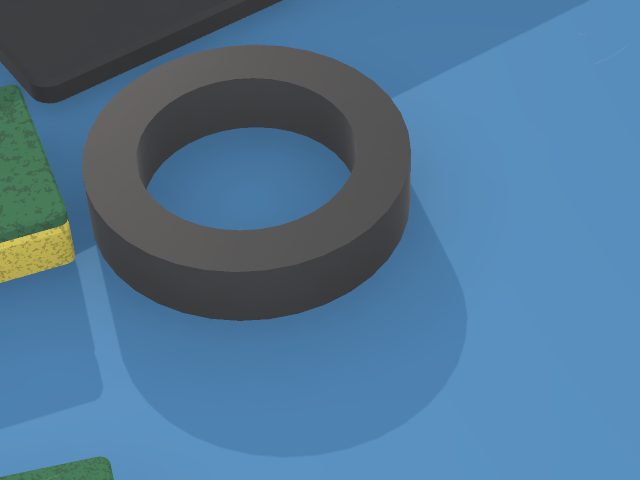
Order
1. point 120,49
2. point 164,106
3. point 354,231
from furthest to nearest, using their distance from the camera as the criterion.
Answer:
1. point 120,49
2. point 164,106
3. point 354,231

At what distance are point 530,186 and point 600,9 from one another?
4.12 inches

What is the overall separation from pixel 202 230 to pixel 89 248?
0.051 metres

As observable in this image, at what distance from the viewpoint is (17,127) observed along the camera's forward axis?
59.9 cm

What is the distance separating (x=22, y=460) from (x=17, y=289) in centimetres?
7.2

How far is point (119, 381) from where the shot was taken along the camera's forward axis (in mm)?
552

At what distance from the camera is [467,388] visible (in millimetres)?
546

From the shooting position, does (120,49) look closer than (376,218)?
No

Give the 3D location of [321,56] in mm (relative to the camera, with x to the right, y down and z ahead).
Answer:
(1, -67, 623)

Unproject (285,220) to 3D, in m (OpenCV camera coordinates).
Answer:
(-0.012, -0.007, 0.600)

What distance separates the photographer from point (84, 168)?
58.6 cm

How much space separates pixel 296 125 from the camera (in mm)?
628

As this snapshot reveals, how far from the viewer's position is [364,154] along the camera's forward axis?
587mm

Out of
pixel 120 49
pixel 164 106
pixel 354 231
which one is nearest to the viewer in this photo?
pixel 354 231

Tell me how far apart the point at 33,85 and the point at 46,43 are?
2.2cm

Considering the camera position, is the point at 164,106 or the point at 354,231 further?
the point at 164,106

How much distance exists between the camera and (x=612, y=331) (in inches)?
22.07

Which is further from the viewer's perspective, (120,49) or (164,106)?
(120,49)

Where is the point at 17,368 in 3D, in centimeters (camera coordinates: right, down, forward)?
(-9.8, 4.2, 55.7)

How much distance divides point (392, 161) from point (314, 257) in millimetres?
51

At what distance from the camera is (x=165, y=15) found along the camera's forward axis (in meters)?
0.661

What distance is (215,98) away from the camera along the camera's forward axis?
0.620 metres

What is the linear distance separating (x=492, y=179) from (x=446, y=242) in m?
0.035
